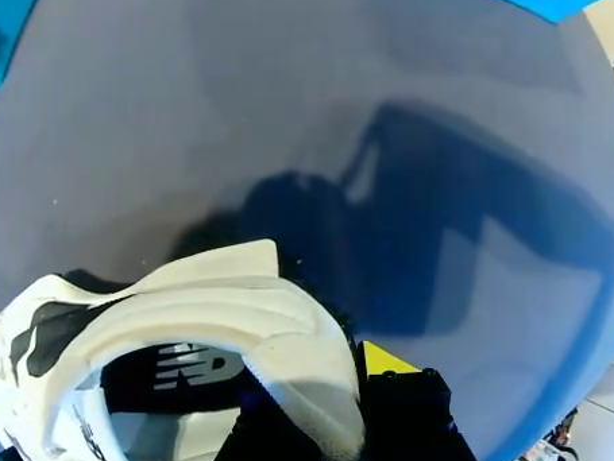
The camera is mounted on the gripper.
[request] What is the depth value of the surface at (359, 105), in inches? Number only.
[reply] 7.4
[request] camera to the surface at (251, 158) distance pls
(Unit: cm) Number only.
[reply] 17.8
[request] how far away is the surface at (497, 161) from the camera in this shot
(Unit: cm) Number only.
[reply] 20.4
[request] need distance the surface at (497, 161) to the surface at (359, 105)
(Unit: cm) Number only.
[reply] 13.3
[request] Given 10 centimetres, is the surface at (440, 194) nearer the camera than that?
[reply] no
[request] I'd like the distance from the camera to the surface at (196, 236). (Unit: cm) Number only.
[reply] 17.4
